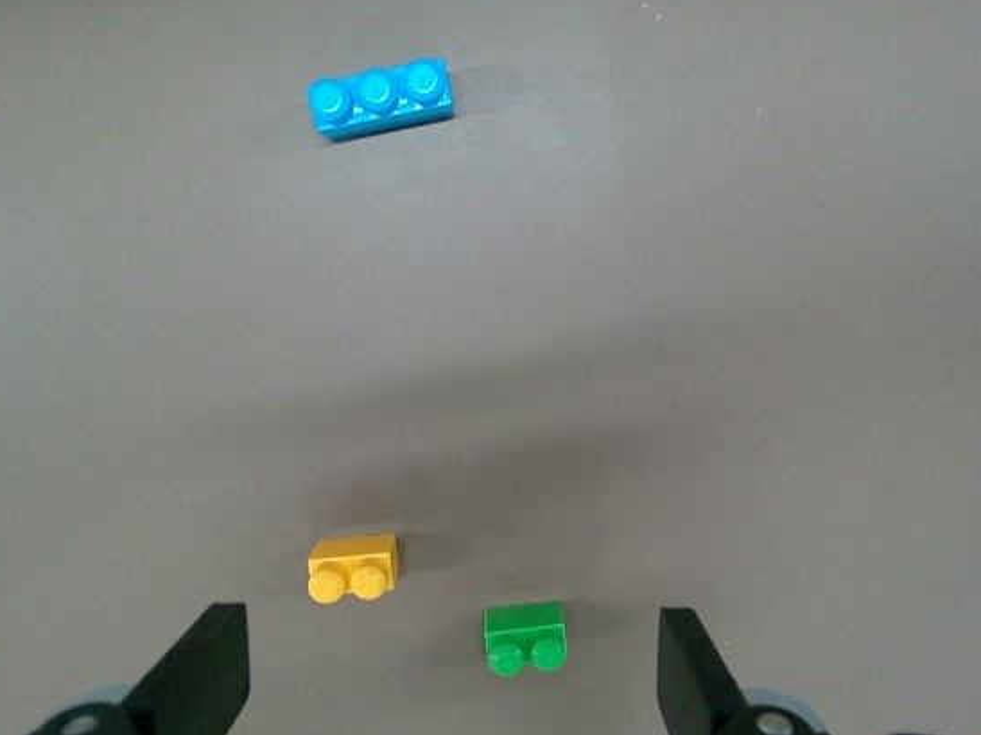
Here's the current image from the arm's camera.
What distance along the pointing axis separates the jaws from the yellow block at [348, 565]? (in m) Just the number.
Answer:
0.347
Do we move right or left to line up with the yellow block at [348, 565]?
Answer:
left
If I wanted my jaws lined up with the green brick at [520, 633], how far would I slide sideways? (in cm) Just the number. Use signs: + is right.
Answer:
2.6
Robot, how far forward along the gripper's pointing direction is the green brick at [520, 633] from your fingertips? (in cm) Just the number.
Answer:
36.3
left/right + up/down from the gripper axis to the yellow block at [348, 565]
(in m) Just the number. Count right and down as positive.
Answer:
(-0.104, 0.124)
